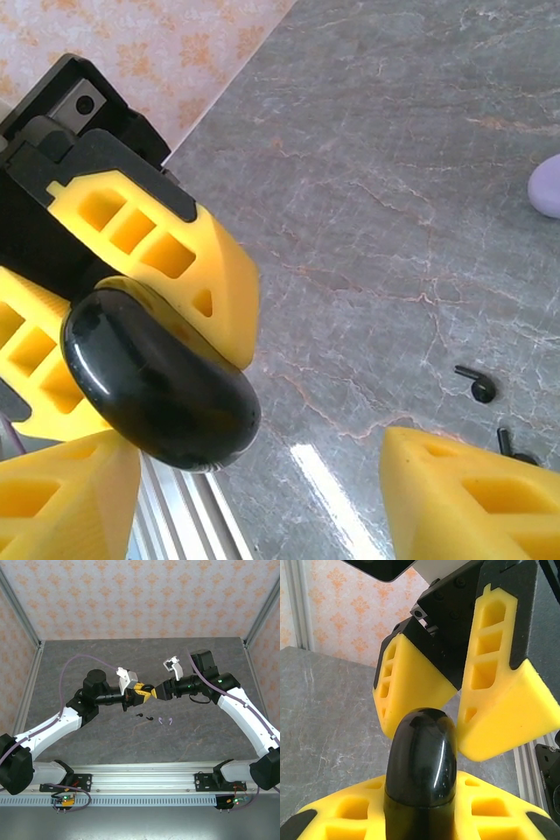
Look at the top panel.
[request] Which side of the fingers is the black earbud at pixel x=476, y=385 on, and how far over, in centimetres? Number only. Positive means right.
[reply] 14.8
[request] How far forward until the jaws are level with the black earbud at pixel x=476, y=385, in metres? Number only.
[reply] 0.178
